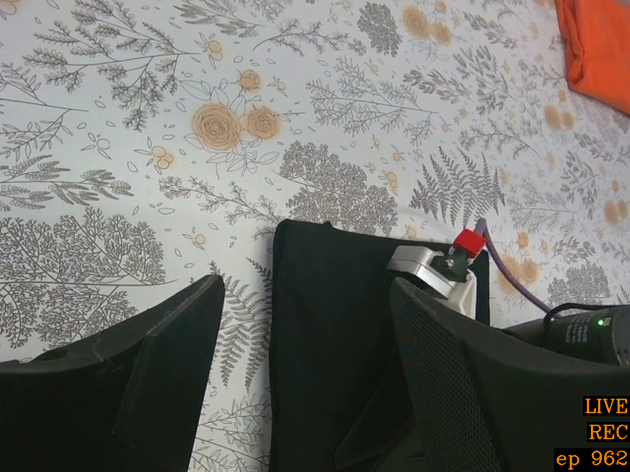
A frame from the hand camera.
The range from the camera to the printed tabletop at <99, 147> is 267 millimeters.
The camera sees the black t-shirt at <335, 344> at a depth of 301 millimeters.
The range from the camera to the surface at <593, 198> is 569 millimeters.
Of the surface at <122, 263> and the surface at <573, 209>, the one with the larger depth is the surface at <573, 209>.
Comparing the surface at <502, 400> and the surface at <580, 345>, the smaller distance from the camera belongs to the surface at <502, 400>.
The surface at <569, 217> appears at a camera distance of 531 millimeters.
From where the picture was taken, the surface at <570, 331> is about 264 millimeters away.
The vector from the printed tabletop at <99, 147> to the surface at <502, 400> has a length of 285 millimeters.
